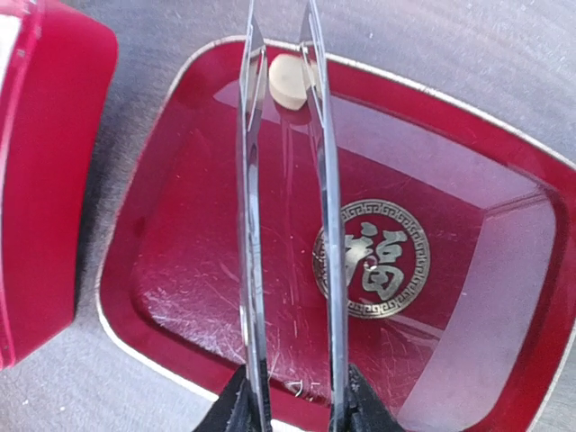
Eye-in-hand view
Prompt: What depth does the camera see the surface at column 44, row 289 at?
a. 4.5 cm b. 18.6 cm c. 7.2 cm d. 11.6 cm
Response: d

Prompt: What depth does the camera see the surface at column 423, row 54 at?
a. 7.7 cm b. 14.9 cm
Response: b

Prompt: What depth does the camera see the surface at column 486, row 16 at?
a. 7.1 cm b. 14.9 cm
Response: b

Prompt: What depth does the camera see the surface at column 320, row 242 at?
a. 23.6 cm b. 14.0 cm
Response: b

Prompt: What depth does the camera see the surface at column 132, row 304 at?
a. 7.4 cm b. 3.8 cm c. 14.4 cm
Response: c

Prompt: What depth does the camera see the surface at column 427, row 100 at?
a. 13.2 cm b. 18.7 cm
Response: a

